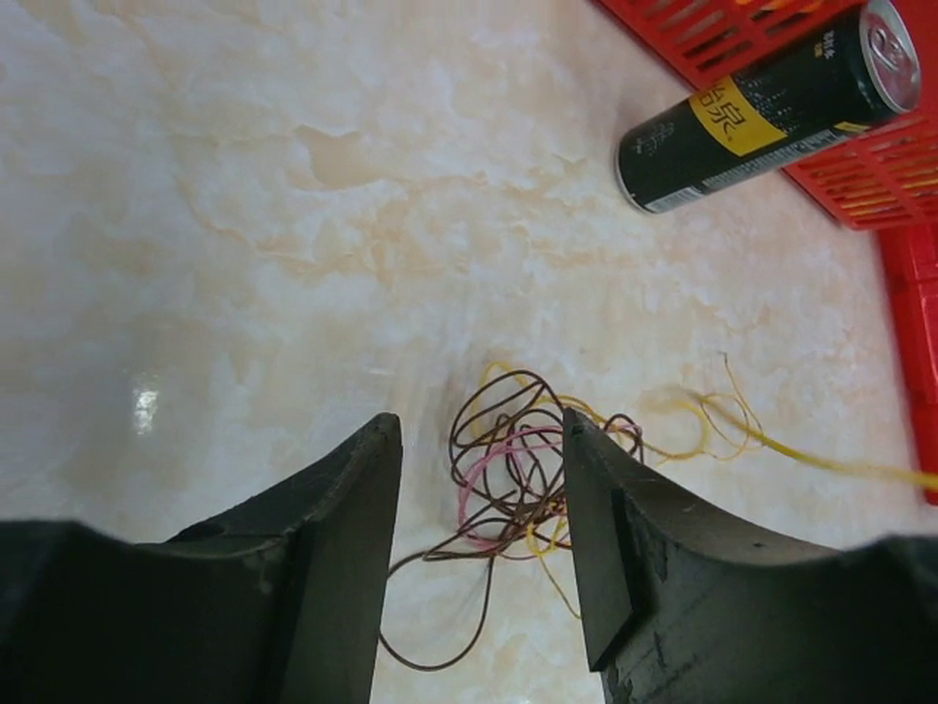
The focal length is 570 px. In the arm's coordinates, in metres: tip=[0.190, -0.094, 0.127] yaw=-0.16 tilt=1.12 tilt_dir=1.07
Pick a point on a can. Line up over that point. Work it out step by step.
Can: pixel (844, 79)
Spot straight below the gripper: (326, 429)
Offset right in the picture ~ 0.179 m
Offset up in the picture ~ 0.151 m
Picture right, in the arm's axes = (cos(yaw), sin(yaw)) = (cos(-0.16), sin(-0.16)) = (0.987, -0.159)
Picture up, in the arm's axes = (-sin(yaw), cos(yaw)) = (0.159, 0.987)
Move = offset right * picture right + offset up * picture up = 0.179 * (0.987, -0.159) + 0.151 * (0.159, 0.987) = (0.201, 0.121) m
Goal = tip + move = (0.190, -0.094) + (0.201, 0.121) = (0.391, 0.027) m
Length of the move = sqrt(0.201**2 + 0.121**2) = 0.235 m
Lined up before moving (within 0.02 m)? 0.235 >= 0.02, so no
